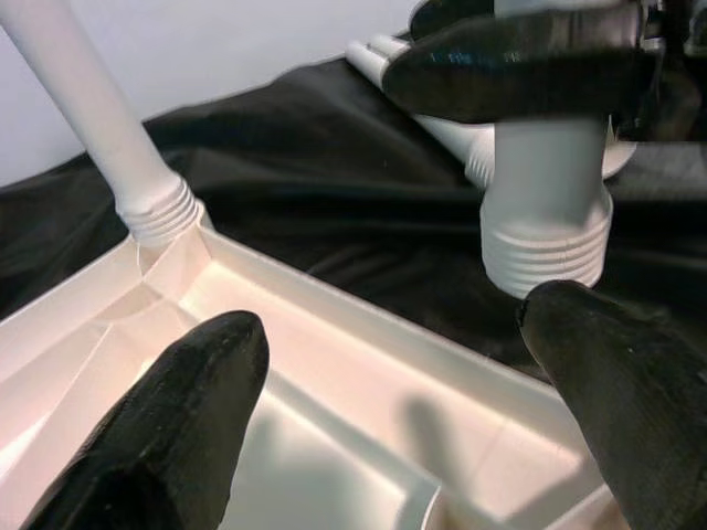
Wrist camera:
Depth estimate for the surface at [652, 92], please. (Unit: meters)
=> Approx. 0.097 m
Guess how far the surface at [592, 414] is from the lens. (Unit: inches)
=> Approx. 3.1 in
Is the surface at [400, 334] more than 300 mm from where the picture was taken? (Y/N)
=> N
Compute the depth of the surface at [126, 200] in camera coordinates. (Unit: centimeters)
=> Approx. 24.7 cm
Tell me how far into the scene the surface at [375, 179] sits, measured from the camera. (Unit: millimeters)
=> Approx. 327 mm
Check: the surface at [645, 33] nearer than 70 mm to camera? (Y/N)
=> N
